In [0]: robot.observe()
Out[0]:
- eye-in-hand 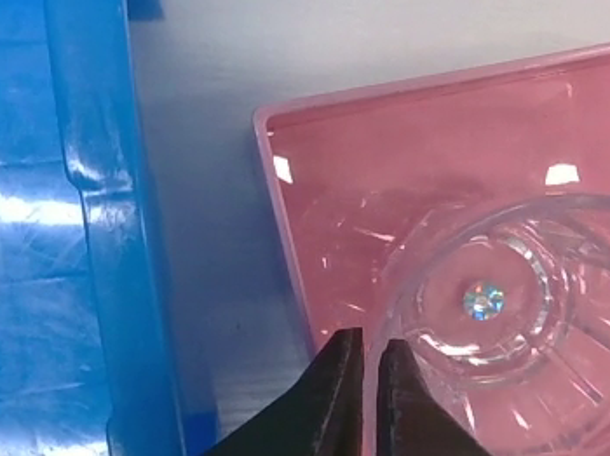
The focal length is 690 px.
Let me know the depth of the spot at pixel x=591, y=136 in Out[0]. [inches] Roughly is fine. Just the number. 9
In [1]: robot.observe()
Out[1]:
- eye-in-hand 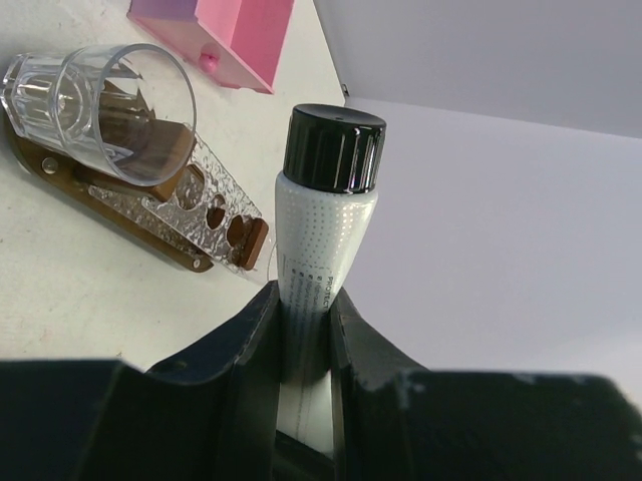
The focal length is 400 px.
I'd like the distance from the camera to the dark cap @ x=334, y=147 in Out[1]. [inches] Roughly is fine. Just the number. 4
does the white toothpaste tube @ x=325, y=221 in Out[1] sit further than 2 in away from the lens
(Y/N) Y
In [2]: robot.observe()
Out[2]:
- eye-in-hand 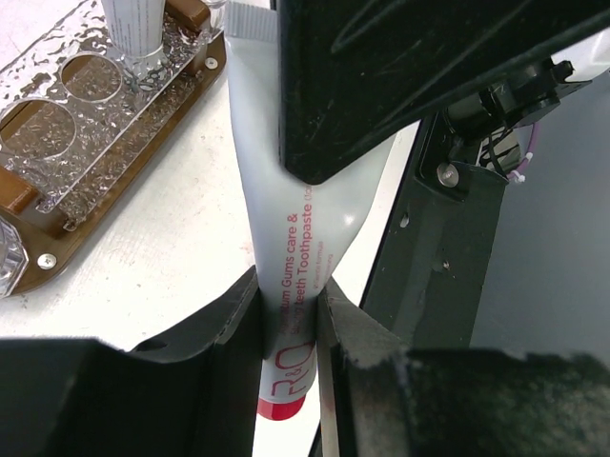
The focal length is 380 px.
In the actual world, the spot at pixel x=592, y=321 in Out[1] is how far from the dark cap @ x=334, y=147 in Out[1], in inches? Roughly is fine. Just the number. 31
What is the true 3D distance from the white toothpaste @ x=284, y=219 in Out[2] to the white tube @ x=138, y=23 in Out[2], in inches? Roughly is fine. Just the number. 8
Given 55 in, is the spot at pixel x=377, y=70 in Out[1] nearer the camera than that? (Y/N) Y
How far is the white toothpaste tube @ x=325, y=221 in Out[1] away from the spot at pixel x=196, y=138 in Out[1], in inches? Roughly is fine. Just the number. 10
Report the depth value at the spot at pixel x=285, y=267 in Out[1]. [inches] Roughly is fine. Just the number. 5
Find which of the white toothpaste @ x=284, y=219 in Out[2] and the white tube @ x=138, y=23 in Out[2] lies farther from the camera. white tube
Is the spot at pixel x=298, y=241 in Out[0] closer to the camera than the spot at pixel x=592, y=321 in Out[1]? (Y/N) Y
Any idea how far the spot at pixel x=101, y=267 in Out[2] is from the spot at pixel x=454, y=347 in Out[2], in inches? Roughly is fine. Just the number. 14
